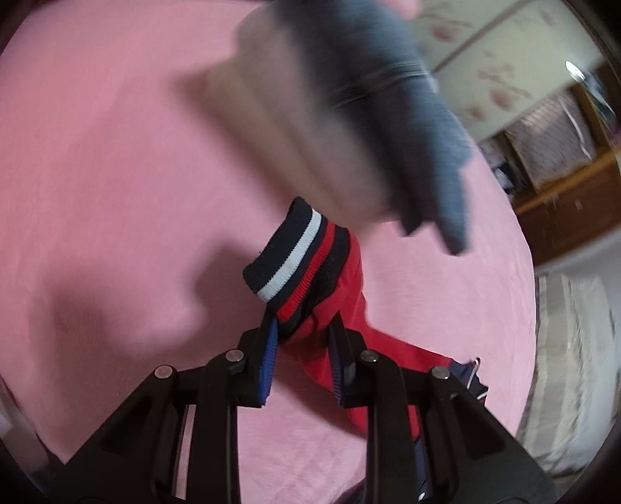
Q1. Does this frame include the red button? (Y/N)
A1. N

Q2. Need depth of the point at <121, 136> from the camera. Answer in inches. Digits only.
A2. 6.2

